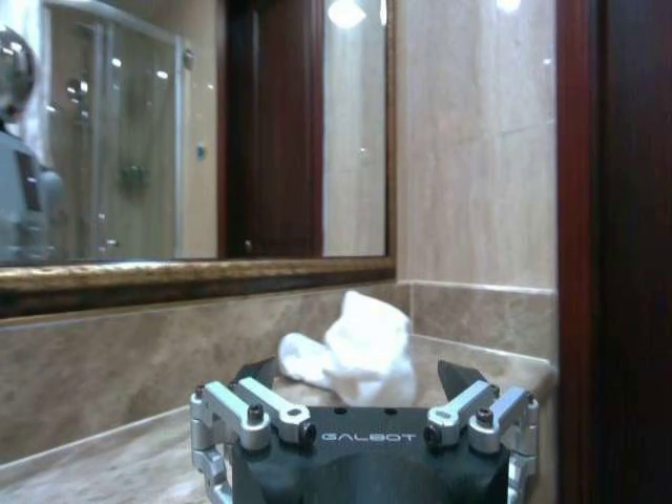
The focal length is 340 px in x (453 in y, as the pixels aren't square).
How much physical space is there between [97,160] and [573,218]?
83.23 inches

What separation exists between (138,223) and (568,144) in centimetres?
225.7

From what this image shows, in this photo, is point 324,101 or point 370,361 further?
point 324,101

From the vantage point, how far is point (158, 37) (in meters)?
2.005

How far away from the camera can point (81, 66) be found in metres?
1.534

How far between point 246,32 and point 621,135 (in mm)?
1570

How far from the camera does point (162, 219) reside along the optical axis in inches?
79.50

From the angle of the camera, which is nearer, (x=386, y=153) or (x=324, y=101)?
(x=386, y=153)

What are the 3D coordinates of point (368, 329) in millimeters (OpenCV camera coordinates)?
(44, 89, 551)

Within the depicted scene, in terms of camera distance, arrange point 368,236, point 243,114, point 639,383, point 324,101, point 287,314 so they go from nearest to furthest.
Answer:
1. point 287,314
2. point 639,383
3. point 368,236
4. point 324,101
5. point 243,114

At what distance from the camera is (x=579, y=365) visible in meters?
0.716

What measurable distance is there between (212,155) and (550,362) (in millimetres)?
1575

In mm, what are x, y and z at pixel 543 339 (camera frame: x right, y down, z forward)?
(453, 142, 760)

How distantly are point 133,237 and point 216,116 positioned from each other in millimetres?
956

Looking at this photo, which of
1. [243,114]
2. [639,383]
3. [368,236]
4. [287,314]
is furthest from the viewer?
[243,114]

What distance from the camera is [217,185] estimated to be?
1638 millimetres

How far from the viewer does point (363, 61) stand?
112.2cm

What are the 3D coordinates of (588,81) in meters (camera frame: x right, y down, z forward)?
(0.517, -0.271, 0.709)

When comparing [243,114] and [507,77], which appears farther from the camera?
[243,114]

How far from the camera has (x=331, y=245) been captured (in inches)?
46.09

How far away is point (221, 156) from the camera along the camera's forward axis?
1.648 m

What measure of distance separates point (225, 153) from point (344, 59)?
761 mm

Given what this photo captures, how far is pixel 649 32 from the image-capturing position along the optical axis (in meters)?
0.733
